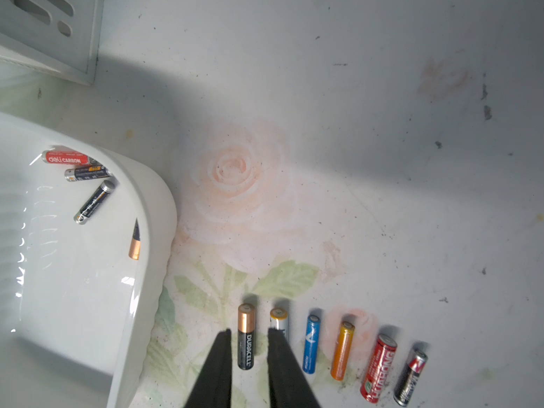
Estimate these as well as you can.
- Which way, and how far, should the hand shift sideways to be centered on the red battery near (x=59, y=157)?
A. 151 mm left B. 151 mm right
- A
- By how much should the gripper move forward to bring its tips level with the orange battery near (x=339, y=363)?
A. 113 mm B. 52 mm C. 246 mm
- B
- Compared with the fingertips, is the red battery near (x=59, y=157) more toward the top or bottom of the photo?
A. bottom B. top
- B
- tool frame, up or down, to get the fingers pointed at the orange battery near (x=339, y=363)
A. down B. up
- A
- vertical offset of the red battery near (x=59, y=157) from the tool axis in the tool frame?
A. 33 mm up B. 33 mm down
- A
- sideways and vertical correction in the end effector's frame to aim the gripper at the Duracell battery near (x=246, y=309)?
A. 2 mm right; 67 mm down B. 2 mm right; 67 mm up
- A
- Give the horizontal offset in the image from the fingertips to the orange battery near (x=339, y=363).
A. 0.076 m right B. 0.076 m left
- A
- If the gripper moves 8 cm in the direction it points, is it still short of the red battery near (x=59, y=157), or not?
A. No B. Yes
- B
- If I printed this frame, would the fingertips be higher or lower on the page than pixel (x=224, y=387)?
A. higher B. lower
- A
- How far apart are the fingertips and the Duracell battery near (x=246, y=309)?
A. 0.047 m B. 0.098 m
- B
